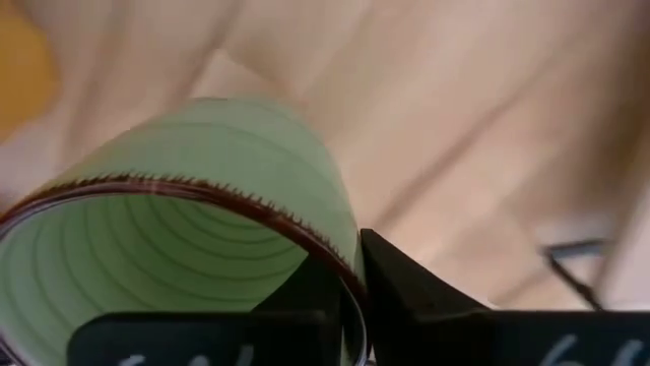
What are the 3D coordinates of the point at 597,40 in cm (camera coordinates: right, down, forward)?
(13.1, -6.9, 15.5)

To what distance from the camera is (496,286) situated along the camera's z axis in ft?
0.83

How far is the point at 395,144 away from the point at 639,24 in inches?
4.84

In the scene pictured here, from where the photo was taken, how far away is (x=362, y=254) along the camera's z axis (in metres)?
0.10

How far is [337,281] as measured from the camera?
71mm

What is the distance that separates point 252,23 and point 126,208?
0.312 feet

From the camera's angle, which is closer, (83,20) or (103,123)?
(83,20)

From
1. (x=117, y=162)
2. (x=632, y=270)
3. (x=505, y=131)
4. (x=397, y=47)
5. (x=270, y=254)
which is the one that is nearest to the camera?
(x=117, y=162)

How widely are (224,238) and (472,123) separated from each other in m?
0.14

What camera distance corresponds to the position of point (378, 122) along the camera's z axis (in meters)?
0.18

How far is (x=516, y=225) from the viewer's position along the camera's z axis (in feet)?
0.72

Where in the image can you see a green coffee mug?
(203, 212)

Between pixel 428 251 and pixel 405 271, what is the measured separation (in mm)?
168

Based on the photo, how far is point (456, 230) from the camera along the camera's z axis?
220mm

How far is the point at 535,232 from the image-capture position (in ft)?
0.73

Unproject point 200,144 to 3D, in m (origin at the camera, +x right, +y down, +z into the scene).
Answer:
(-0.028, -0.009, 0.075)

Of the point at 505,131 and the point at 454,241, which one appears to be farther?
the point at 454,241

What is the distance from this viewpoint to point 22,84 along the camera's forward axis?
0.15 meters
